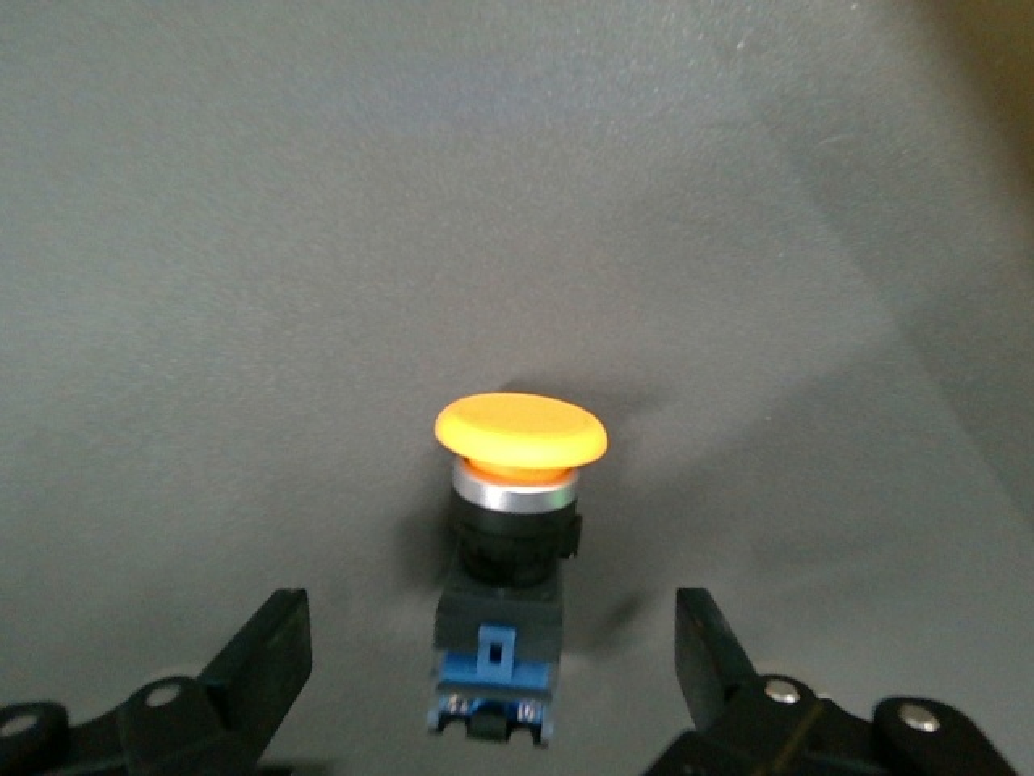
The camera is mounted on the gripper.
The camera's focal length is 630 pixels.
Input: Give the true size of the yellow button at (519, 437) along its longest axis. (in cm)
Output: I'd put the yellow button at (519, 437) at 4.0cm.
Input: The yellow button at (519, 437) — depth in cm?
Output: It's 13.6cm away.
